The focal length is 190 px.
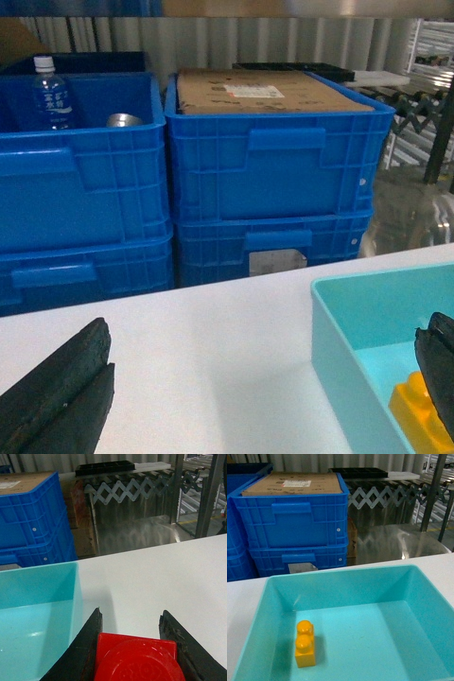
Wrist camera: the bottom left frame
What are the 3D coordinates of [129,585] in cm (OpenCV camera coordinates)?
(4.0, 4.7, 48.8)

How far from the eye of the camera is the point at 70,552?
2.993 feet

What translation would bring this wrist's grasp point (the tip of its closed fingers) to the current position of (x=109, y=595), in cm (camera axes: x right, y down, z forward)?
(-1.9, 4.2, 36.0)

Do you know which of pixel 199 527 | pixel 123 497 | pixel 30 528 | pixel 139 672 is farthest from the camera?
pixel 123 497

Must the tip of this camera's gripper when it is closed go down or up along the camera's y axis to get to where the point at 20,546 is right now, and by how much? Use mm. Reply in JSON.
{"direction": "up", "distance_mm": 91}

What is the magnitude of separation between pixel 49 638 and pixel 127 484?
4.401ft

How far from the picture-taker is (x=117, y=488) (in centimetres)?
142.8

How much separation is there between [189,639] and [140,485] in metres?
1.536

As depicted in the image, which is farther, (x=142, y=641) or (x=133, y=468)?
(x=133, y=468)

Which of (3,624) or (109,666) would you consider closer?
(109,666)

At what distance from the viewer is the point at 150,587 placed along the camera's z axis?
0.474m

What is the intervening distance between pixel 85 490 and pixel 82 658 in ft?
4.709

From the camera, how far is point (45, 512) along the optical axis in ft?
2.024

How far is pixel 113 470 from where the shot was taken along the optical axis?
148.9cm

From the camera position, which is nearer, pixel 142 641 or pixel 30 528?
pixel 142 641

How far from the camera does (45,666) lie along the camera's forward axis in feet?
1.050

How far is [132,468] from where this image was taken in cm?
148.9

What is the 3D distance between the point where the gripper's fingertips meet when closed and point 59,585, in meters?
0.342

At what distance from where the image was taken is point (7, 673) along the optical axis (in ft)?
1.039

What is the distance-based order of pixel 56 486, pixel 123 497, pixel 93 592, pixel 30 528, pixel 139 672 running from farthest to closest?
pixel 123 497, pixel 56 486, pixel 30 528, pixel 93 592, pixel 139 672

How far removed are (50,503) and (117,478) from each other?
0.921 m

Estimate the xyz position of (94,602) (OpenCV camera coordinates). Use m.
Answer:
(-0.044, 0.083, 0.440)

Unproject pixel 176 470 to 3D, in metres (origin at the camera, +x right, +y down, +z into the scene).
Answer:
(0.393, -0.611, 1.199)

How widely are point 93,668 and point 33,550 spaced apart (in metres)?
0.592

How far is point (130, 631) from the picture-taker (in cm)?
36.9

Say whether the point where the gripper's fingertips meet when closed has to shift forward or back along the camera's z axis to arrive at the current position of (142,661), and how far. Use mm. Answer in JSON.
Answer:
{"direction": "back", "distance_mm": 37}
